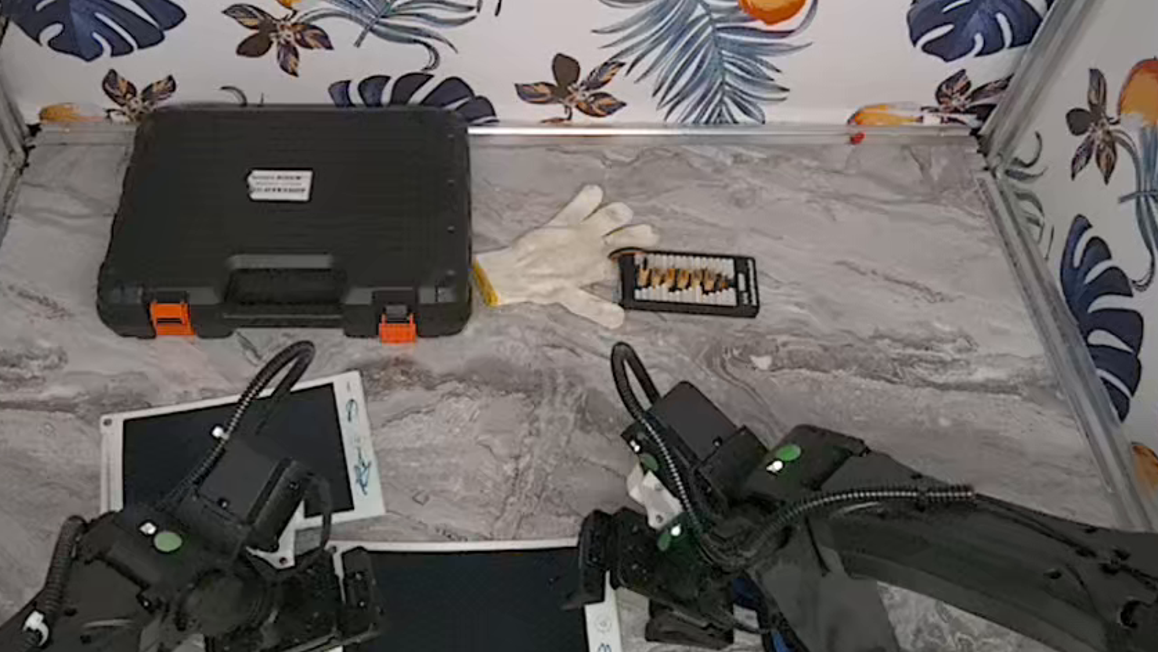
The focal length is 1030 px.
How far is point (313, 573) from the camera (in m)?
0.75
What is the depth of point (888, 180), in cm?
120.1
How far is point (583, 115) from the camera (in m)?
1.28
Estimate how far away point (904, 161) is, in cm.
122.3
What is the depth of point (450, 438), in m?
0.99
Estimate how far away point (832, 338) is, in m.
1.07
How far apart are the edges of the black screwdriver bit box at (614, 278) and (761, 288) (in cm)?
15.2
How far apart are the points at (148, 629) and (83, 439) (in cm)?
47.4
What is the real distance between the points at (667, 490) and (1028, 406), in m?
0.51
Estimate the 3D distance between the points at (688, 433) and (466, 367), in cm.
37.3
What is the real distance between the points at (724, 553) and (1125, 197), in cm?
65.8
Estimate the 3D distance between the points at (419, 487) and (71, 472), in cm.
32.6
